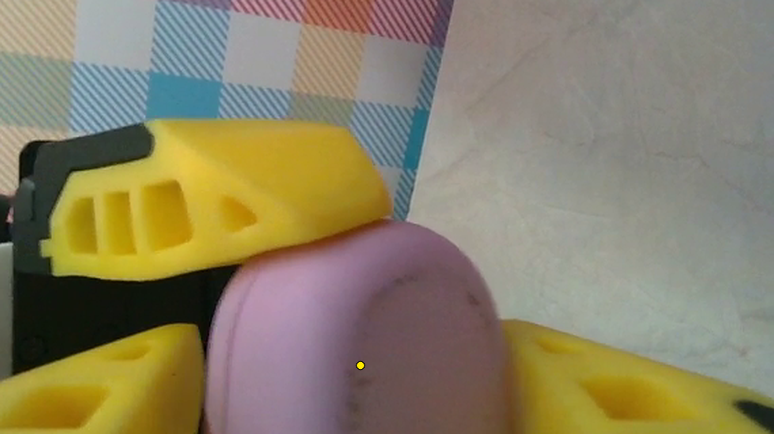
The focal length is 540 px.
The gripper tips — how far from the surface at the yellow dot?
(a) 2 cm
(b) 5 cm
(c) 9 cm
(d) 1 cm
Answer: (a) 2 cm
